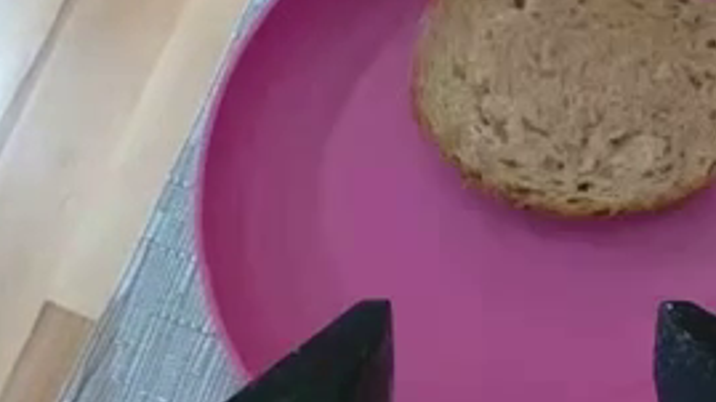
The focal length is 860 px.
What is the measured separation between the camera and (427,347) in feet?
0.810

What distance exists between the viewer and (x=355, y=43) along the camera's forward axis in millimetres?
275

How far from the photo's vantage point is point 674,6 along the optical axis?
0.240m

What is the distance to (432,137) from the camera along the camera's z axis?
251 millimetres

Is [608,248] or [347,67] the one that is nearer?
[608,248]

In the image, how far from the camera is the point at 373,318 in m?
0.100

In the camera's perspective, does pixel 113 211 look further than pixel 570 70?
Yes

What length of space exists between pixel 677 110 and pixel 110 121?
0.190 m

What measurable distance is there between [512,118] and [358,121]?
53 mm

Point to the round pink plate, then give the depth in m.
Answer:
(307, 275), 0.259 m

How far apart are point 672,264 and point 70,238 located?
7.66 inches

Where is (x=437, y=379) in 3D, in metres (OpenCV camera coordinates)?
(0.023, 0.050, 0.243)

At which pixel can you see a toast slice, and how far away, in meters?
(597,65), 0.240 meters

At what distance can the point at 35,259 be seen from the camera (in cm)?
30.1

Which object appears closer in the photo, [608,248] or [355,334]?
[355,334]

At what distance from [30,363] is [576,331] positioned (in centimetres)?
17.5

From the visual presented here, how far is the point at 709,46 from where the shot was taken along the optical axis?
23.4 cm

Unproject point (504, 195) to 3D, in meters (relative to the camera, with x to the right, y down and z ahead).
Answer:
(0.041, -0.001, 0.238)

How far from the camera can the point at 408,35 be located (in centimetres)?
27.4
